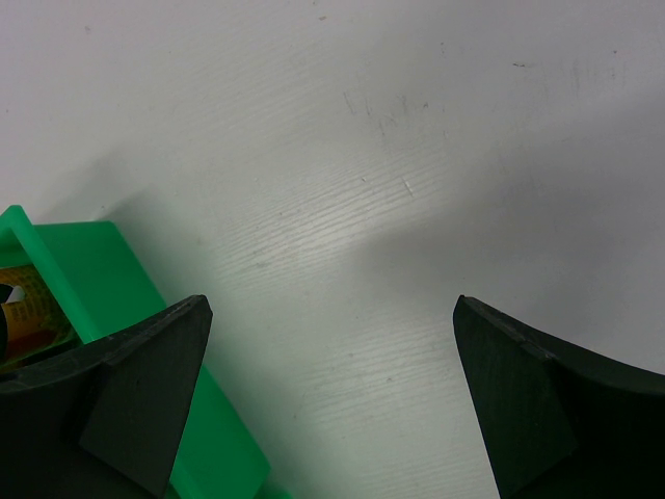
From the viewpoint of this photo, the surface at 638,356 is 0.232 m away.
From the camera's viewpoint, the farther of the surface at 123,483 and the surface at 435,160 is the surface at 435,160.
The surface at 623,64 is at a depth of 0.217 m.
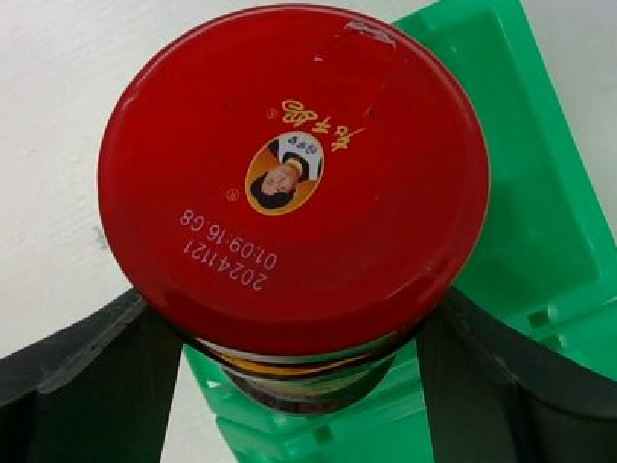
From the viewpoint of this photo, the surface at 241,288 is 0.091 m away.
From the camera's viewpoint, the farther of the surface at 182,255 and the surface at 573,54 is the surface at 573,54.
The surface at 335,200 is at a depth of 0.094 m.
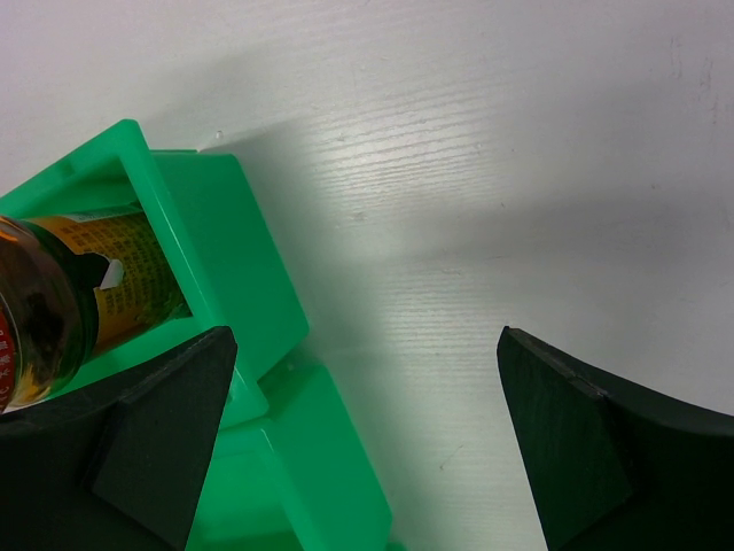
From the viewpoint of this photo, the surface at 189,504 is 0.112 m away.
The surface at 592,405 is at a depth of 0.085 m.
